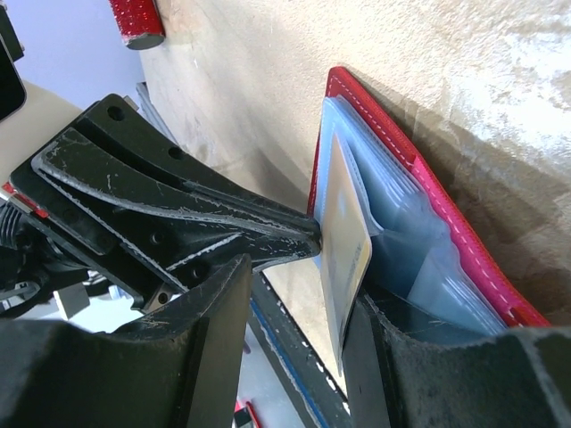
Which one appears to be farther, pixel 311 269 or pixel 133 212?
pixel 311 269

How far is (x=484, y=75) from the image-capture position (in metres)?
0.08

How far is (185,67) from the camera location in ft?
1.04

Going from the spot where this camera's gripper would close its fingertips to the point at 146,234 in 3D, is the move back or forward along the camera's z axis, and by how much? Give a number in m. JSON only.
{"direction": "forward", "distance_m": 0.023}

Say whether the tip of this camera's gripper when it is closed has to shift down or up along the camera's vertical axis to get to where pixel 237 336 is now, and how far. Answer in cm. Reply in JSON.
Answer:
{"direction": "down", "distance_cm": 2.2}

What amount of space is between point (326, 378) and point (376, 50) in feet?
0.70

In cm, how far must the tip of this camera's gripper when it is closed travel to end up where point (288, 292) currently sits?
11.8

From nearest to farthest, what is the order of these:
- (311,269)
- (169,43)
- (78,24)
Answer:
(311,269), (169,43), (78,24)

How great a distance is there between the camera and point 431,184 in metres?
0.10

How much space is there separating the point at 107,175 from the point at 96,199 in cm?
1.5

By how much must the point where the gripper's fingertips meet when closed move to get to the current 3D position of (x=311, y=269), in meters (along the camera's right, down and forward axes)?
(0.013, 0.012, 0.062)

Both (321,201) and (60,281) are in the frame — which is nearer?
(321,201)

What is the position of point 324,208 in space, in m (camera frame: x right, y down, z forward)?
(0.014, -0.005, 0.151)

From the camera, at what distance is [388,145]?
0.357 feet

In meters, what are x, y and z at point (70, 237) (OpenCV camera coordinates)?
(-0.103, 0.008, 0.161)

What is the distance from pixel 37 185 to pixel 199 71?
0.574 feet

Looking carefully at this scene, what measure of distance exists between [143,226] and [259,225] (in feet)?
0.20

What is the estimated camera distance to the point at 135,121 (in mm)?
167

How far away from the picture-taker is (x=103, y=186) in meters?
0.15

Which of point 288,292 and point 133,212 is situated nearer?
point 133,212

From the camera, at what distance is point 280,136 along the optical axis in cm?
19.0

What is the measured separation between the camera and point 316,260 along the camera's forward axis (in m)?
0.19

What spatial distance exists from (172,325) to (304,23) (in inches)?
4.87

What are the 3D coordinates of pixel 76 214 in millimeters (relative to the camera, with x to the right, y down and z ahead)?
(-96, -2, 154)

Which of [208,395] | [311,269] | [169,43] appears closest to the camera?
[208,395]

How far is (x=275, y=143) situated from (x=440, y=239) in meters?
0.13

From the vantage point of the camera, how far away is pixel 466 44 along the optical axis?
0.09 meters
